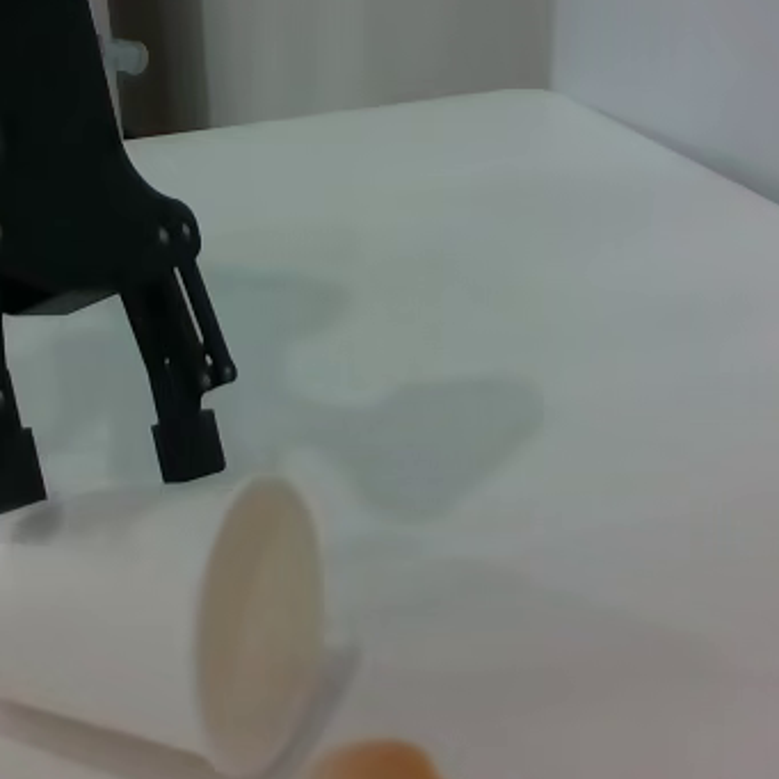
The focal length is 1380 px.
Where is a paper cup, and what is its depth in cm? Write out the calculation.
Location: (147, 613)
Opposite edges: (126, 492), (126, 732)
Apparent size = 732 - 492 = 240 px
Physical size ≈ 5.5 cm
Distance = focal length × physical size / apparent size = 1380 × 5.5 / 240 = 31.6 cm
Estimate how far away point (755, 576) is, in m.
0.408
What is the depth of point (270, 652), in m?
0.336
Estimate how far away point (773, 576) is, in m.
0.408
